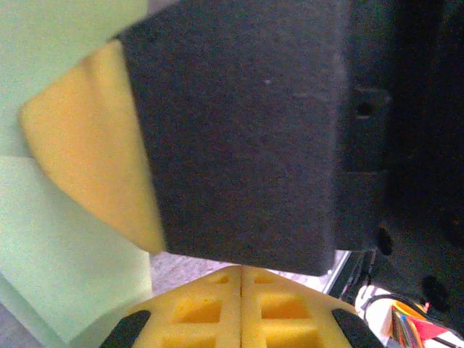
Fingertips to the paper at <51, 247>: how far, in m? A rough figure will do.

0.06 m.

